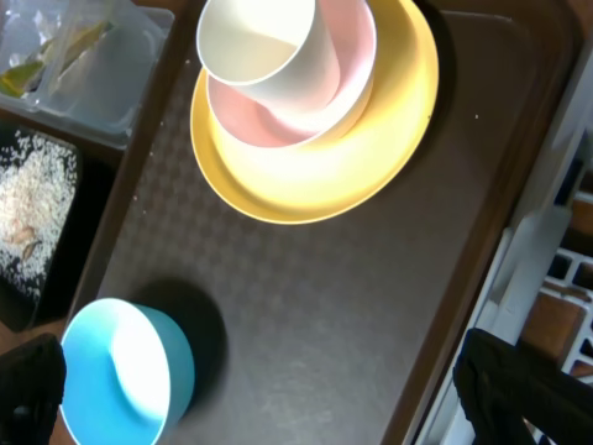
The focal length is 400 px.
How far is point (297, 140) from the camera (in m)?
0.288
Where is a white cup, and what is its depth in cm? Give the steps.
Position in the image: (263, 38)
Endpoints: (200, 58), (336, 58)
Apparent span = 336 − 200 = 136 px
Actual span ≈ 7.9 cm
Distance from the camera = focal length × actual span / apparent span = 400 × 7.9 / 136 = 23.2 cm
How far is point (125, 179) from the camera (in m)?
0.371
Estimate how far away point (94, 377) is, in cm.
33.9
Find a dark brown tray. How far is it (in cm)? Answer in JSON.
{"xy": [344, 292], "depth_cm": 27.0}
